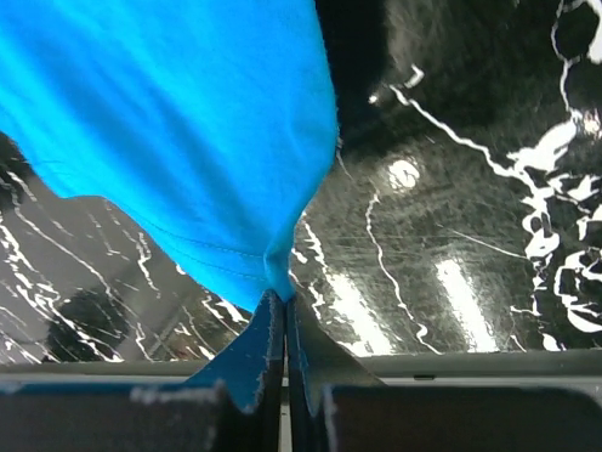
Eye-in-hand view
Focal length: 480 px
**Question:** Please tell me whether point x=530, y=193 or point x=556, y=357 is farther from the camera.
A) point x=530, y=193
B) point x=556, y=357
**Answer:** B) point x=556, y=357

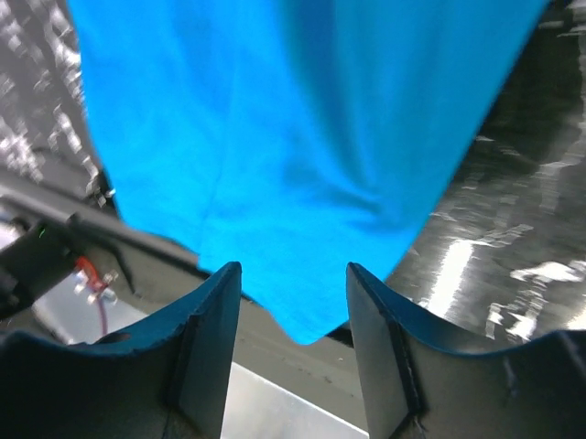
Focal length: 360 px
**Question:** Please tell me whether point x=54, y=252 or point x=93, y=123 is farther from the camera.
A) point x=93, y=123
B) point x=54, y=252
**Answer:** B) point x=54, y=252

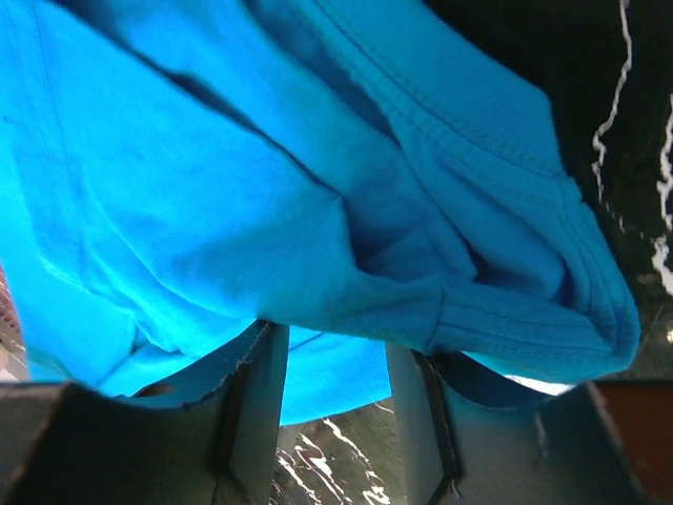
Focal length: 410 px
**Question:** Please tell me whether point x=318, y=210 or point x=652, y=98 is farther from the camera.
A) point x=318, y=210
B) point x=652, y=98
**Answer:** A) point x=318, y=210

